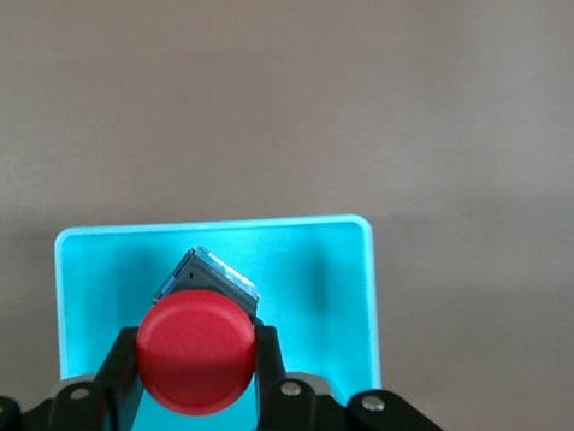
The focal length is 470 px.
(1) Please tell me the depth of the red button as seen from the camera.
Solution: 141 millimetres
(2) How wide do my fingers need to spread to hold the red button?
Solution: 36 millimetres
